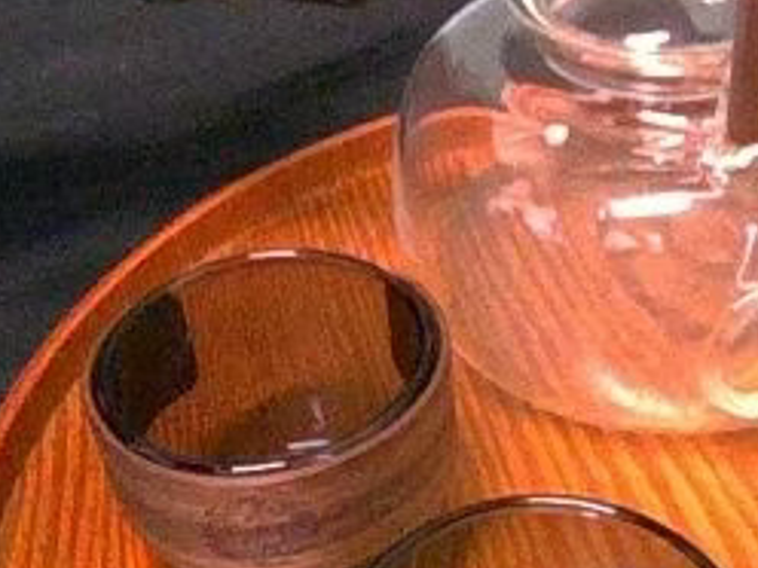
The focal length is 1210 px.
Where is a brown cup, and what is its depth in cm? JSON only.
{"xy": [273, 392], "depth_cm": 28.5}
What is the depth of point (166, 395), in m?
0.263
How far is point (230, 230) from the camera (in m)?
0.363
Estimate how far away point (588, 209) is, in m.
0.261
